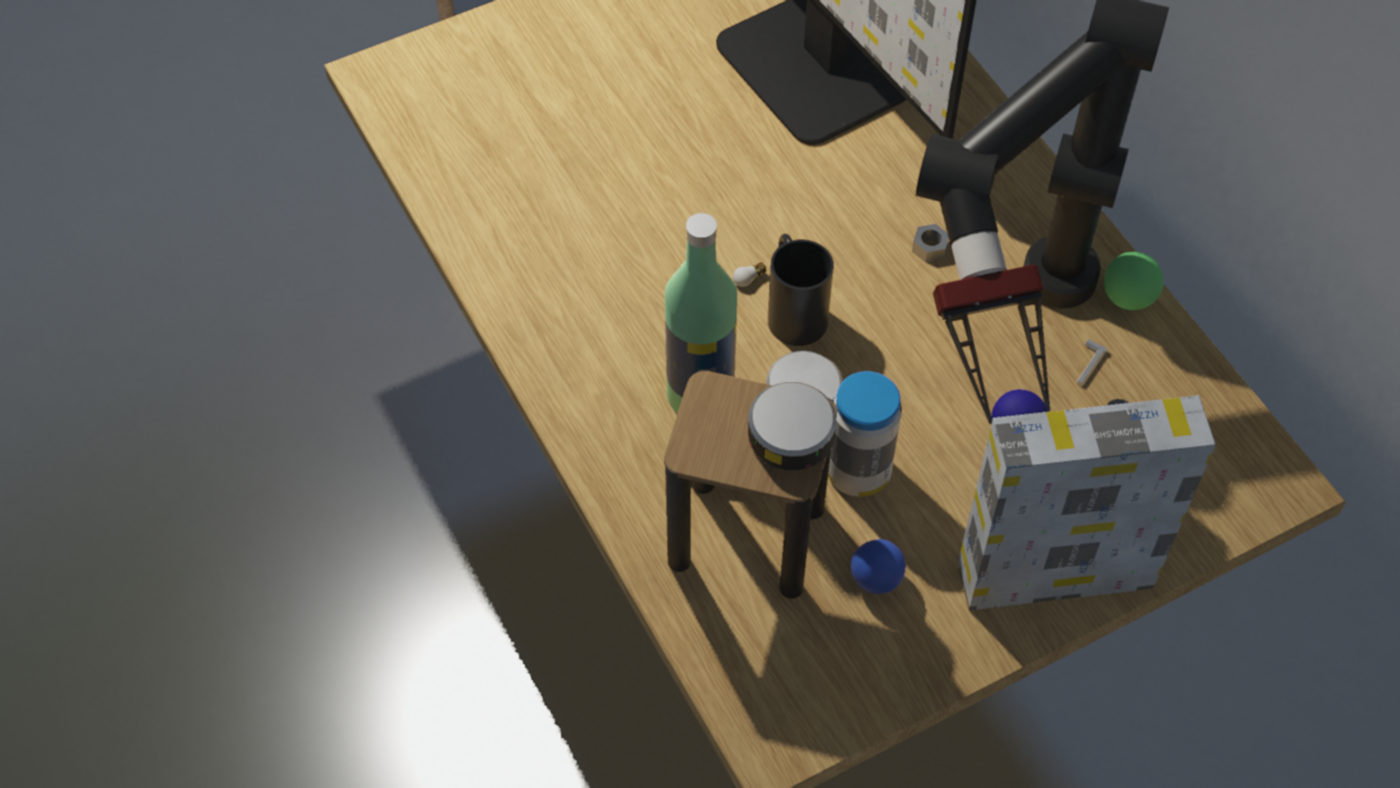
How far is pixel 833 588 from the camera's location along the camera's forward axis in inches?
78.36

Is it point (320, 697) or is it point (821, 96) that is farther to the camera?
point (320, 697)

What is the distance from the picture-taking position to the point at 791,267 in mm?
2145

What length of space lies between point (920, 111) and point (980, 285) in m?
0.362

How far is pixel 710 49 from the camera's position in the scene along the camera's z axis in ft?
7.913

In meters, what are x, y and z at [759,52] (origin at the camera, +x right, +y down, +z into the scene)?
(0.075, -0.431, 2.396)

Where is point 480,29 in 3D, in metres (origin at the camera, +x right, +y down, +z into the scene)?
(-0.281, -0.467, 2.430)

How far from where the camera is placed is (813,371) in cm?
209.9

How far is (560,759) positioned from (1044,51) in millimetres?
1517

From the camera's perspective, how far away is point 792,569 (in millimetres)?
1930

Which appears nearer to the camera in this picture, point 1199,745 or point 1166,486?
point 1166,486

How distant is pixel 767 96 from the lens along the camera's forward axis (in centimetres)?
235.5

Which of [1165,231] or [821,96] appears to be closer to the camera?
[821,96]

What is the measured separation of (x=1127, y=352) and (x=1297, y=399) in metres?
0.841

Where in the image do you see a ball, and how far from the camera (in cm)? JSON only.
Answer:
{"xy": [878, 566], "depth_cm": 194.4}

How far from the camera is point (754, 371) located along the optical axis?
7.024ft

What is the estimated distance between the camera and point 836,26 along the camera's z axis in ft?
7.575

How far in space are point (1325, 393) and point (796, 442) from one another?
4.529ft
